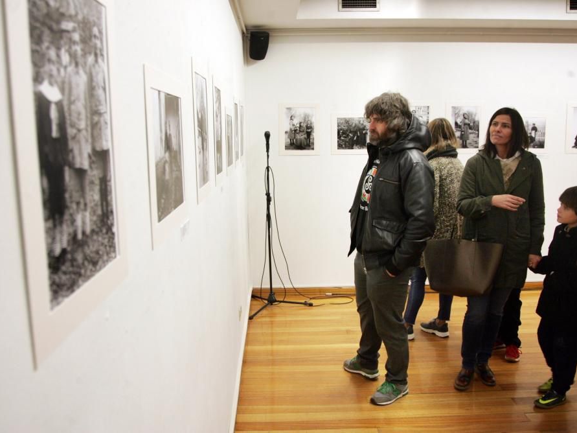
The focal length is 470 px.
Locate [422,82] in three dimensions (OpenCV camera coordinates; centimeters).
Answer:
(143, -142, 499)

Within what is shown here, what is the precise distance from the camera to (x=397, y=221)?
2.66 meters

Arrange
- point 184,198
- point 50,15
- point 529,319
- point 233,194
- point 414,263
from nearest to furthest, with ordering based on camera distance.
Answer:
1. point 50,15
2. point 184,198
3. point 414,263
4. point 233,194
5. point 529,319

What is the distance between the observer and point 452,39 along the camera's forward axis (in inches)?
194

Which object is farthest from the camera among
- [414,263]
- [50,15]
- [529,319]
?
[529,319]

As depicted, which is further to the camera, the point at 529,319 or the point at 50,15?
the point at 529,319

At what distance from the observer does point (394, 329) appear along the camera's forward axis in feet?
9.45

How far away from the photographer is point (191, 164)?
1505mm

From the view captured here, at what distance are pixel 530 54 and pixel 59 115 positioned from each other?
555 cm

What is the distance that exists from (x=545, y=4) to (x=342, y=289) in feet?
11.5

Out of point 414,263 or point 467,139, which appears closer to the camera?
point 414,263

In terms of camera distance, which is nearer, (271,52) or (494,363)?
(494,363)

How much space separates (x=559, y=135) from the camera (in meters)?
5.20

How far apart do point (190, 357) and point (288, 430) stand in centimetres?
154

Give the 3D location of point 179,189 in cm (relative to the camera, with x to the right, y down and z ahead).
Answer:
(-30, -7, 128)

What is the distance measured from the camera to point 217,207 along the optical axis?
2204mm

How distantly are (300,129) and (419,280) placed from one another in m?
2.04

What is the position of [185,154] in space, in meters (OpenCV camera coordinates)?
(-0.31, -0.19, 1.41)

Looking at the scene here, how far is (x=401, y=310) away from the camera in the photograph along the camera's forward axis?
287 cm

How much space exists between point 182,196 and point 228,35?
6.66ft

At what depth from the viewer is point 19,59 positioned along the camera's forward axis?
45cm

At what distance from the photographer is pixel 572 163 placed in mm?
5243

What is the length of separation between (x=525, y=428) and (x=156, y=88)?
2.83 meters
